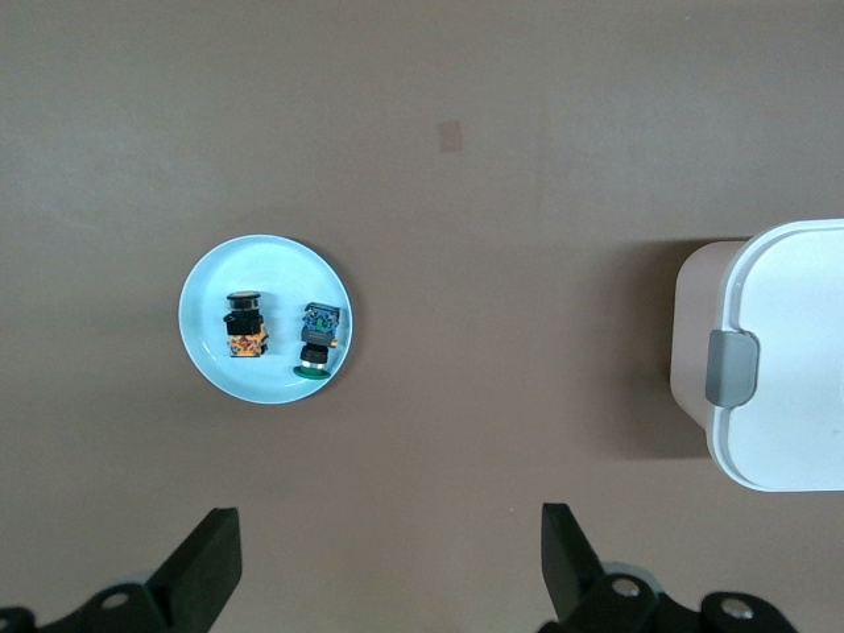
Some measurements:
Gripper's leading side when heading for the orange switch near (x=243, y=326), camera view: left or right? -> Left
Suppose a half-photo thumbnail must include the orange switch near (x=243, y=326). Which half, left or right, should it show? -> Left
